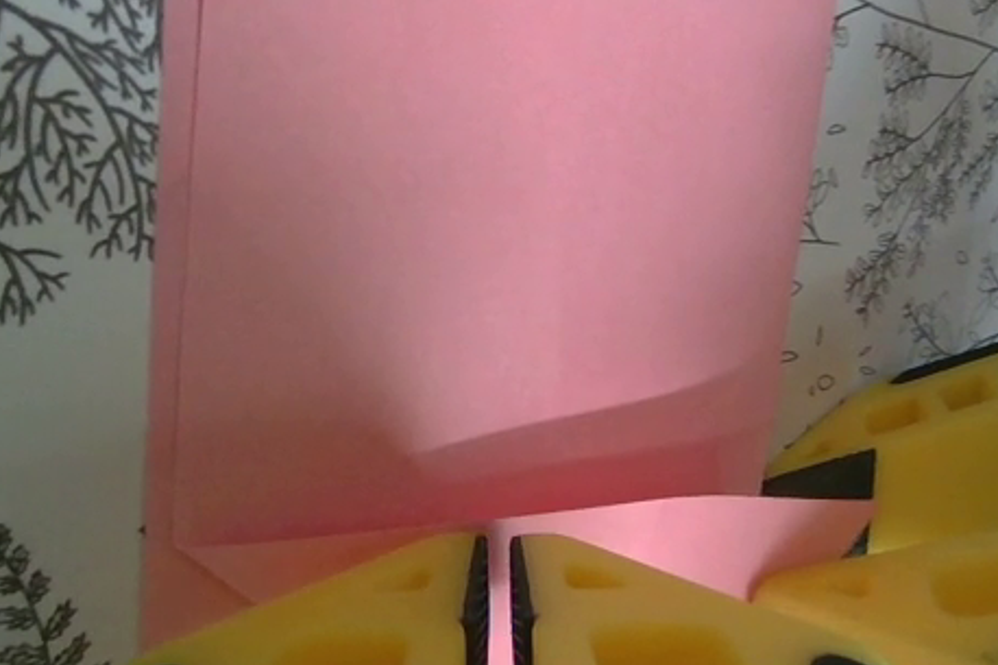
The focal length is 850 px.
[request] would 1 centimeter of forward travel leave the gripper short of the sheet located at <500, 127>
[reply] Yes
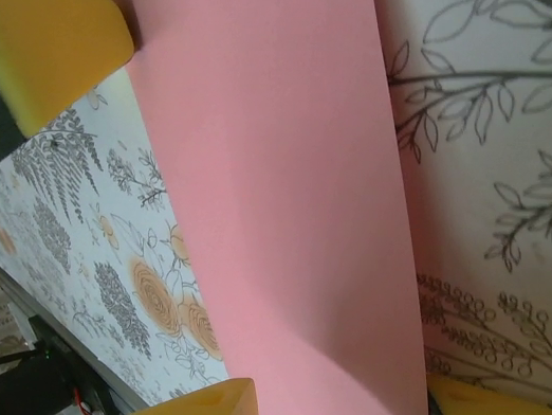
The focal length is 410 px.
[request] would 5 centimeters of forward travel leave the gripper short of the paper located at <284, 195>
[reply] No
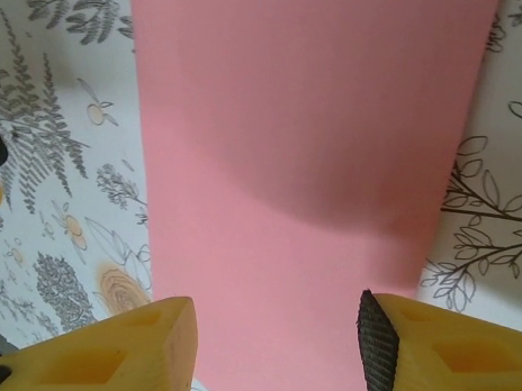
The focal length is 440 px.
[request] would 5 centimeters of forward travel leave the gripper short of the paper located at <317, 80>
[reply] No
